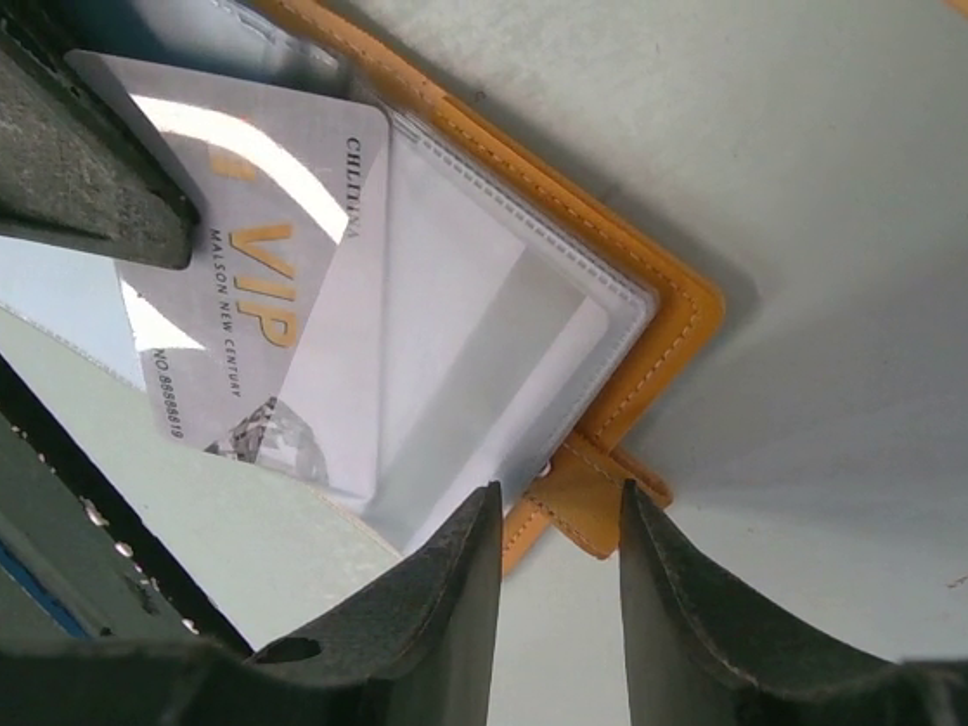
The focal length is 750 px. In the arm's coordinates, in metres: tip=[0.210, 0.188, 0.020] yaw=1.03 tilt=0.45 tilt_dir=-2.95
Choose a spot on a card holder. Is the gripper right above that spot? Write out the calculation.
Card holder: pixel (572, 498)
Spot straight below the gripper: (560, 495)
Offset right in the image ≈ 0.003 m
Offset up in the image ≈ -0.001 m
Image right, in the arm's axes = (cos(yaw), sin(yaw)) = (cos(1.03), sin(1.03)) = (0.515, 0.857)
Image up, in the arm's axes = (-sin(yaw), cos(yaw)) = (-0.857, 0.515)
Move = offset right × image right + offset up × image up = 0.003 × (0.515, 0.857) + (-0.001) × (-0.857, 0.515) = (0.002, 0.002) m
Goal = tip + move = (0.210, 0.188) + (0.002, 0.002) = (0.212, 0.190) m
Distance to move = √(0.002² + 0.002²) = 0.003 m
Lined up (within 0.02 m)? 0.003 < 0.02, so yes
